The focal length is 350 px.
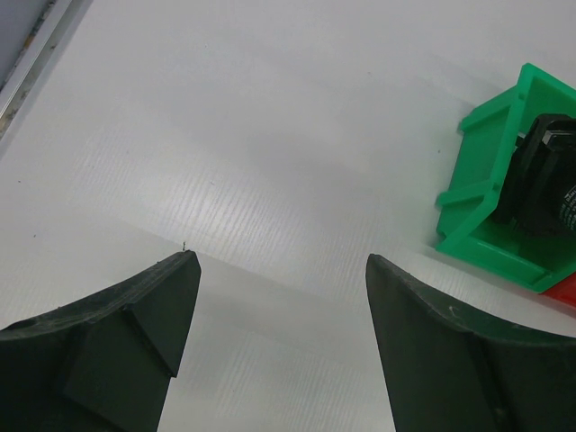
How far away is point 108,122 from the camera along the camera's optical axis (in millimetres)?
308

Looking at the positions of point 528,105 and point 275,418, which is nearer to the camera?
point 275,418

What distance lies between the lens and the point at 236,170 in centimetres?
32.6

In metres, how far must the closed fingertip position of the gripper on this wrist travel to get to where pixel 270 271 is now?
0.174

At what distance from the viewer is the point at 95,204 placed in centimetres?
29.7

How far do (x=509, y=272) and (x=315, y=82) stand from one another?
26.7 cm

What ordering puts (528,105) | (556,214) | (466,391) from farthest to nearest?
(528,105), (556,214), (466,391)

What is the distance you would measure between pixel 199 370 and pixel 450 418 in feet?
0.876

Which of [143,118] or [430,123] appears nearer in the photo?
[143,118]

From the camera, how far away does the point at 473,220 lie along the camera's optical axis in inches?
11.82

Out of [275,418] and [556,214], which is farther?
[275,418]

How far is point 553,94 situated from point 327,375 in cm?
33.5

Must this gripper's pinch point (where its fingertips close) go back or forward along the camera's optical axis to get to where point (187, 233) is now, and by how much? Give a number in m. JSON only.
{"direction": "forward", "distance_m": 0.160}

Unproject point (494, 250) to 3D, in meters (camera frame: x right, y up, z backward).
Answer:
(0.184, -0.028, -0.317)

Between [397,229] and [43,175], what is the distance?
322 mm

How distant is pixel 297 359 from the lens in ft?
1.035

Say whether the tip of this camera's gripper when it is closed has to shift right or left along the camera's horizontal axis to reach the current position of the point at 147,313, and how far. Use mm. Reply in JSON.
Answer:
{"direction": "left", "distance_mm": 36}

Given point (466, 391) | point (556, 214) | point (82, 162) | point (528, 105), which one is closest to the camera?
point (466, 391)

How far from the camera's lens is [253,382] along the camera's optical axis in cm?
30.5

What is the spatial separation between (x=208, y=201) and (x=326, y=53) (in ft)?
0.636

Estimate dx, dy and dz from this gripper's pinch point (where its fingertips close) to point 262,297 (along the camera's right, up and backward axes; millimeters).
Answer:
(-22, -54, -166)

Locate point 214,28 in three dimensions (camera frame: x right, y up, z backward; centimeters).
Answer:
(-7.5, 18.5, -33.9)

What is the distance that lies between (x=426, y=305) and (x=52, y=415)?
0.082 meters

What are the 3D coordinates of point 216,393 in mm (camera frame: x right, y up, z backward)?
(-64, -149, -298)

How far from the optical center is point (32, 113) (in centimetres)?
29.7

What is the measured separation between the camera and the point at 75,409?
0.228 feet

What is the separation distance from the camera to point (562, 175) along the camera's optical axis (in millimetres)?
260
